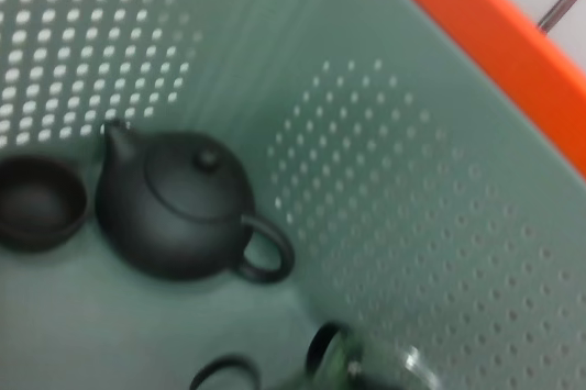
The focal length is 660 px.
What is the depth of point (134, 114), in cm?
34.2
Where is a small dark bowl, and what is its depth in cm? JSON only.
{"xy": [33, 203], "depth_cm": 31.8}
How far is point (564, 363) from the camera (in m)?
0.255
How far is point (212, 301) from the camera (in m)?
0.338
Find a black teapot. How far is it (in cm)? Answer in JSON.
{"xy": [175, 200], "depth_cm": 31.1}
